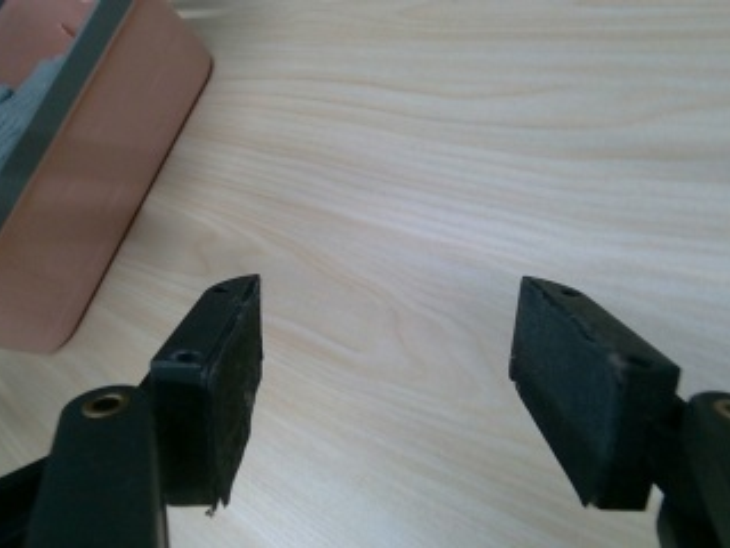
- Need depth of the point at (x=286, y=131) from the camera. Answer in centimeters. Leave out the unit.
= 29.9
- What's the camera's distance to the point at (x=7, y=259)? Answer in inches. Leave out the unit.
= 10.5
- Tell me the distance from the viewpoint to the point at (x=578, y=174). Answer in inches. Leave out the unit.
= 8.2
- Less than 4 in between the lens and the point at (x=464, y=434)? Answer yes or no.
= no
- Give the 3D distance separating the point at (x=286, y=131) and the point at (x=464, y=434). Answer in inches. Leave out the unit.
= 7.9
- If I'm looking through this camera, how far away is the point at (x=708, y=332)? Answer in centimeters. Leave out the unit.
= 17.1
